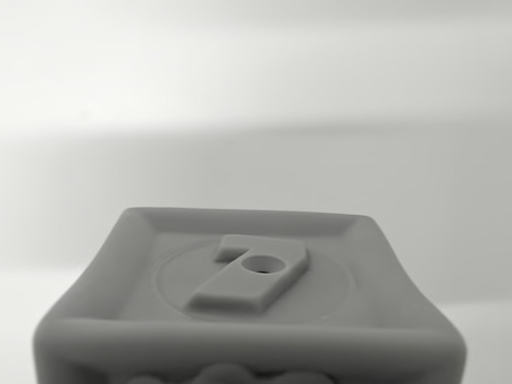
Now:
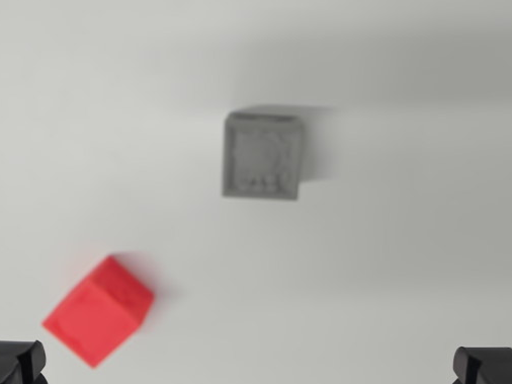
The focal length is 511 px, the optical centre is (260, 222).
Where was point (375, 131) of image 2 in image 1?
out of view
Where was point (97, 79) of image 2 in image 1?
out of view
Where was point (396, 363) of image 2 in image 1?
out of view
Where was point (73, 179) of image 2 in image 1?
out of view
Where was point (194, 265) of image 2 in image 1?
out of view
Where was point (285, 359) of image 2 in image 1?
out of view
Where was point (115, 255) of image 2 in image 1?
out of view
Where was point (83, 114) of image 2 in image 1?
out of view
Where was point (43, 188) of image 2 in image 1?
out of view
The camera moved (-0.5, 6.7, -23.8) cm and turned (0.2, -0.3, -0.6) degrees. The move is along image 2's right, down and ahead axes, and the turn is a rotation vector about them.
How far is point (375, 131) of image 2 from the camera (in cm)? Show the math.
Same point in image 1: out of view, so can't triangulate
Estimated depth ≈ 39.8 cm
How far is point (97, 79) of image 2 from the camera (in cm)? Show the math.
Same point in image 1: out of view, so can't triangulate
Estimated depth ≈ 38.9 cm
